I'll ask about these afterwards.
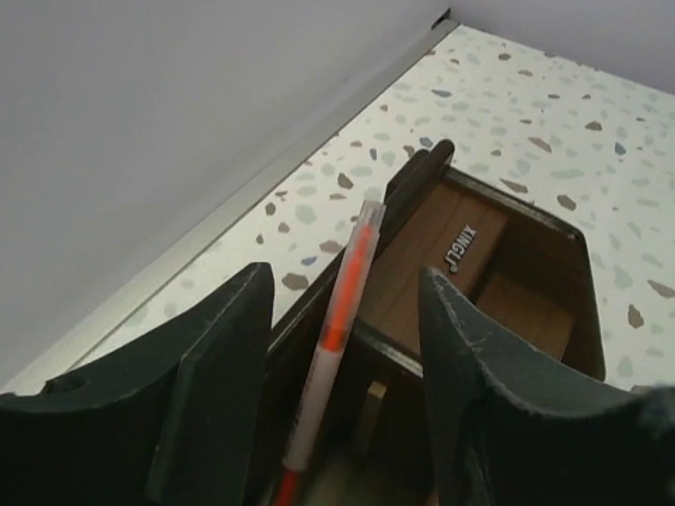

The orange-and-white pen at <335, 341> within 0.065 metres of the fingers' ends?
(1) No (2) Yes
(2) Yes
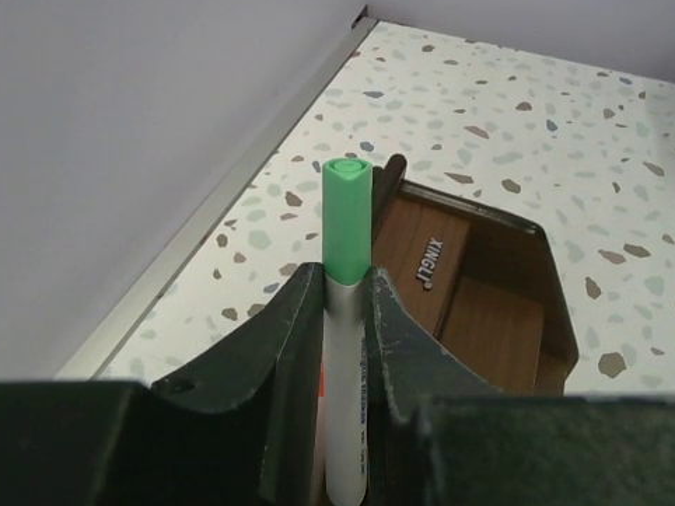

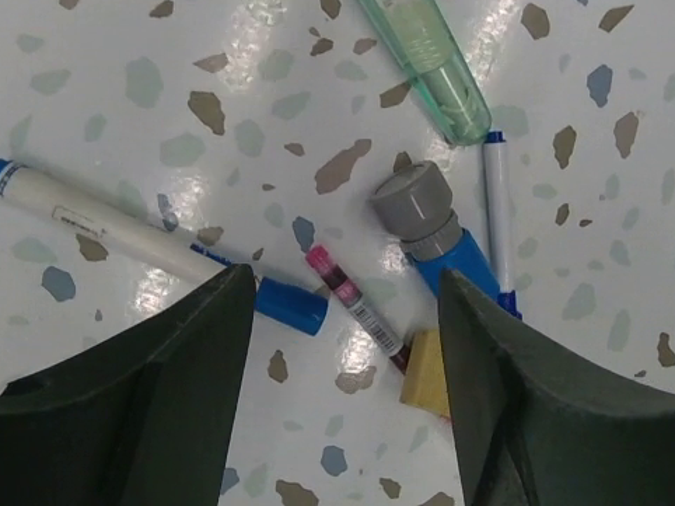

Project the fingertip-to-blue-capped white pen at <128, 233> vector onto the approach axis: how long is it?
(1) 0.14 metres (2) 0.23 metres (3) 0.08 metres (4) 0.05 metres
(4) 0.05 metres
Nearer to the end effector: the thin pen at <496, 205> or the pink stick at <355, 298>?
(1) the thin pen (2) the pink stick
(2) the pink stick
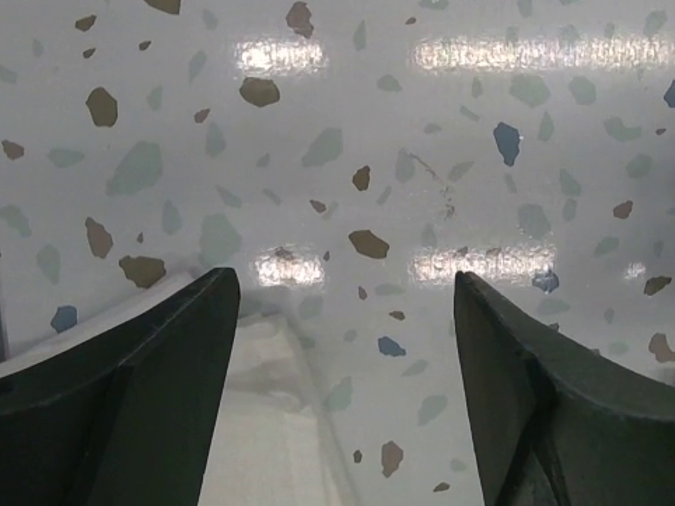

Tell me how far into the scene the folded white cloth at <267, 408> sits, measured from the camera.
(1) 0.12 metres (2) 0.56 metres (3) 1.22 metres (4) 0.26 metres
(4) 0.26 metres
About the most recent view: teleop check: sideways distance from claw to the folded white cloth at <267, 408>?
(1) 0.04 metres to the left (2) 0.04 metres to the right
(1) 0.04 metres to the left
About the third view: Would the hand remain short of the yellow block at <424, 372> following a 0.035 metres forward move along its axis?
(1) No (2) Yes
(1) No
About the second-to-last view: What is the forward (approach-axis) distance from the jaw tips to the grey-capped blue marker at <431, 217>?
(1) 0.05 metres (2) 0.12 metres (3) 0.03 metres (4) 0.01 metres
(1) 0.05 metres
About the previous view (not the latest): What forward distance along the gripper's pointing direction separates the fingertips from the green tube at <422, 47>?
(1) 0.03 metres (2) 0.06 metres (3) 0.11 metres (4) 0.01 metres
(3) 0.11 metres
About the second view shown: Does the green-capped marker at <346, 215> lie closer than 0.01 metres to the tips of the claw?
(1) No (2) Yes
(1) No
